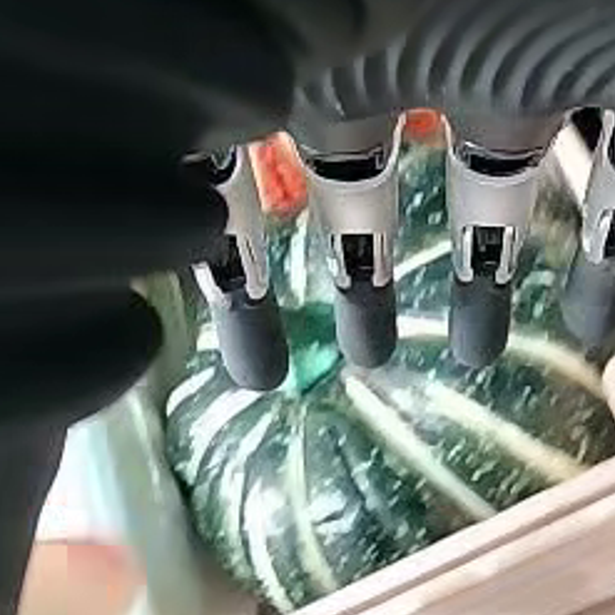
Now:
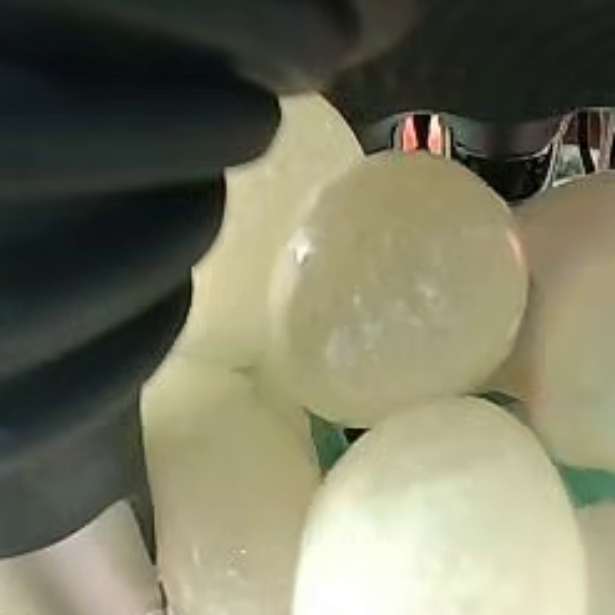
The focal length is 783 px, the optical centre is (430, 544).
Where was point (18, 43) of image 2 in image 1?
on the gripper
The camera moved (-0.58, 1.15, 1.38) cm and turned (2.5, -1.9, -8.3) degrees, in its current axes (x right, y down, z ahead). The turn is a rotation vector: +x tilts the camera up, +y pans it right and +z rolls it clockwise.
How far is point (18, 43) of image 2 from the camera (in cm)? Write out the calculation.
In image 1: it moves with the camera, so can't triangulate
Estimated depth ≈ 4.0 cm
